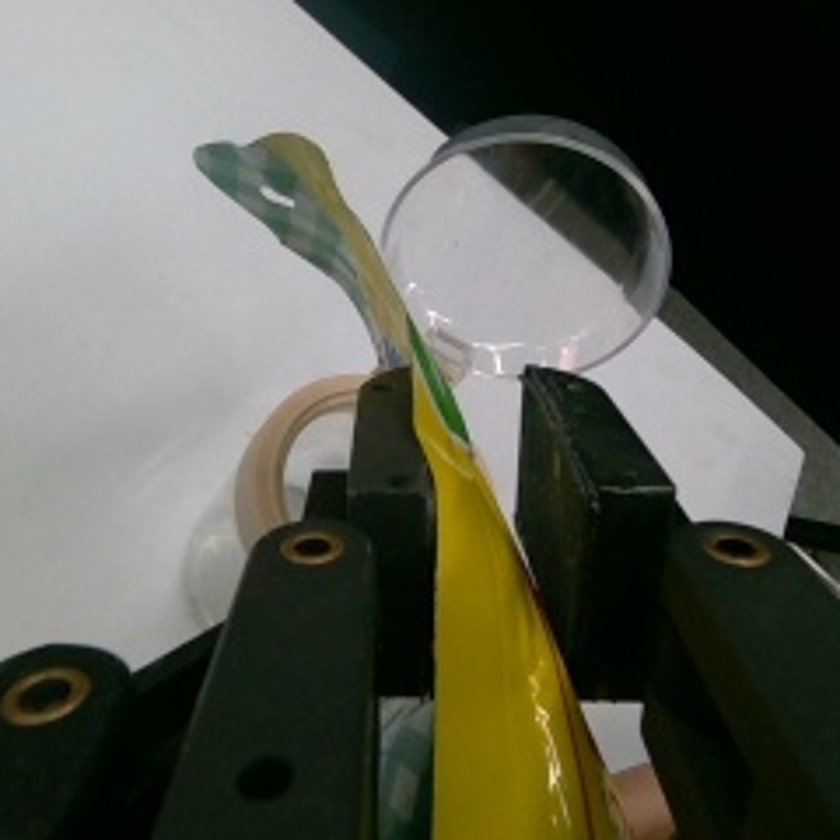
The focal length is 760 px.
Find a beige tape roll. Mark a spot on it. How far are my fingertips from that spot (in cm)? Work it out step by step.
Where the fingertips would meet: at (466, 433), depth ≈ 11.2 cm
Beige tape roll: at (278, 460), depth ≈ 21.3 cm
Ahead = object depth − fingertip depth = 21.3 − 11.2 = 10.1 cm
Right of the fingertips ≈ -4.4 cm
Down from the fingertips ≈ 0.9 cm
Distance = √(ahead² + right² + down²) = √(10.1² + (-4.4)² + 0.9²) = 11.1 cm
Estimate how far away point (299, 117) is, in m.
0.413
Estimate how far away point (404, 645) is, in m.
0.082
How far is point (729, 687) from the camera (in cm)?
6.0
